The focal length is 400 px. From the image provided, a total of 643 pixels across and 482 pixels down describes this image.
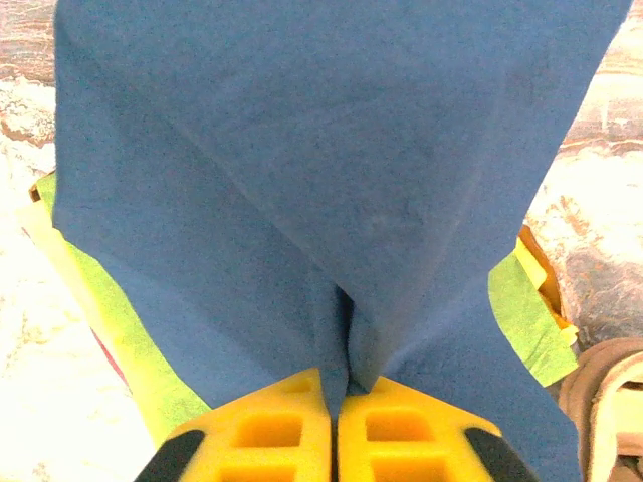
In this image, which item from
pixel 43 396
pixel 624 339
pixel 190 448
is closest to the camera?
pixel 190 448

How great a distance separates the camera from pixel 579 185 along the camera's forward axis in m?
0.26

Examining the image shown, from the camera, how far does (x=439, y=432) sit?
0.06 m

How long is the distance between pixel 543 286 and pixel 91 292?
0.23 meters

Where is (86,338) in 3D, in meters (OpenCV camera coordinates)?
(-0.152, 0.062, 0.247)

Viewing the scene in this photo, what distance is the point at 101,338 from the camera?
0.640ft

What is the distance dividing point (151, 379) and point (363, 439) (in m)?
0.17

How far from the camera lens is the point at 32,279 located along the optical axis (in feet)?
0.81

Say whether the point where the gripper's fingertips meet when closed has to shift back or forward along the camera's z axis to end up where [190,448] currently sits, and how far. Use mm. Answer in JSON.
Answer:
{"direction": "back", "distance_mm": 35}

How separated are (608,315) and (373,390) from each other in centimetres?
25.8

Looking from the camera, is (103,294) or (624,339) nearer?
(103,294)

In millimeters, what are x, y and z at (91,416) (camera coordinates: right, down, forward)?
(-148, 110, 246)

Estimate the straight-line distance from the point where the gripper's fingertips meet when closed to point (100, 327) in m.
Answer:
0.15

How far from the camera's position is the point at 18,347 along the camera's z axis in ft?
0.81

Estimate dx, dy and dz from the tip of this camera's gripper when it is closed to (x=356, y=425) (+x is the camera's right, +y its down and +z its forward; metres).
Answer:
(0.004, -0.005, -0.029)

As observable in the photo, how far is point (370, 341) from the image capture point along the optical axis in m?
0.06

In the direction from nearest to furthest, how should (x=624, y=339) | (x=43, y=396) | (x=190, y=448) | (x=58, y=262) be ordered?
1. (x=190, y=448)
2. (x=58, y=262)
3. (x=624, y=339)
4. (x=43, y=396)

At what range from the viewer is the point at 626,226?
0.26 meters

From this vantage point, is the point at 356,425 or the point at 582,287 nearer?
the point at 356,425

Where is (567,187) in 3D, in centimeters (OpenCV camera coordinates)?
(16.1, -3.6, 26.2)

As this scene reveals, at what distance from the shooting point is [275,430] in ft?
0.23

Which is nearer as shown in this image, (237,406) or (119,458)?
(237,406)

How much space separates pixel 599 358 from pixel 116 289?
0.26 meters

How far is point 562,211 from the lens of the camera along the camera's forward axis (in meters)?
0.26

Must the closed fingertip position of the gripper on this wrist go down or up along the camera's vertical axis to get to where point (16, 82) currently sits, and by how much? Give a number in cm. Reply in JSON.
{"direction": "up", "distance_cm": 13.6}

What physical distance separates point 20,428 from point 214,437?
0.876 ft

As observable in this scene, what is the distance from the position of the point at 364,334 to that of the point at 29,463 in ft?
0.96
